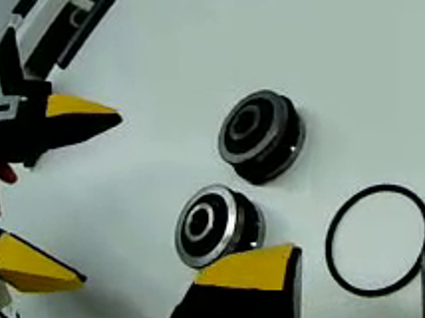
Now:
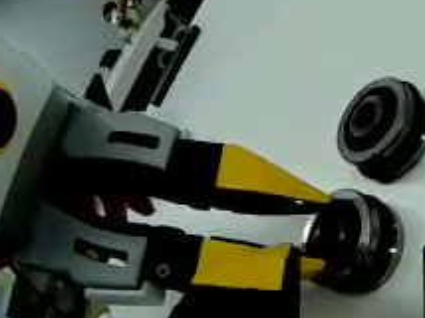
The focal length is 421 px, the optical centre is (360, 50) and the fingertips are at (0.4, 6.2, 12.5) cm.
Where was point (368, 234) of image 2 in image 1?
[233, 227]
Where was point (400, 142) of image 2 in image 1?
[271, 150]
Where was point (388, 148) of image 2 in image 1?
[260, 154]
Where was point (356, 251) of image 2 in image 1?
[220, 241]
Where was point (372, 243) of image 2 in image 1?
[235, 236]
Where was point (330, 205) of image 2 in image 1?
[203, 198]
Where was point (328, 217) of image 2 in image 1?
[200, 208]
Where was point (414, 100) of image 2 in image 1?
[288, 114]
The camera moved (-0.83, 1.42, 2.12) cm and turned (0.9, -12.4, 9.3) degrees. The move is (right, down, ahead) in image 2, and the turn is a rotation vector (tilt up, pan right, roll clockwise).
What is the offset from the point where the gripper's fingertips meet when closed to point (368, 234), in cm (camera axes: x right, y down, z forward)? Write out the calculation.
In image 1: (233, 227)
Lens distortion: too large to triangulate
Estimated depth ≈ 14.3 cm
Right of the camera ≈ 0.3 cm
Down from the camera ≈ 6.7 cm
Offset = (right, down, depth) - fingertips = (0.3, 6.7, 14.3) - (0.4, 6.2, 12.5) = (-0.1, 0.5, 1.8) cm
Would the fingertips close on that exact spot? no
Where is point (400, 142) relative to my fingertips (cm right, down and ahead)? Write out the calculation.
In image 1: (271, 150)
Lens distortion: too large to triangulate
Estimated depth ≈ 16.5 cm
Right of the camera = (x - centre x) * depth / focal length = (400 - 360) * 16.5 / 421 = 1.6 cm
Down from the camera = (y - centre y) * depth / focal length = (142 - 50) * 16.5 / 421 = 3.6 cm
Offset = (right, down, depth) - fingertips = (1.6, 3.6, 16.5) - (0.4, 6.2, 12.5) = (1.2, -2.6, 4.0) cm
Would the fingertips close on that exact spot? no
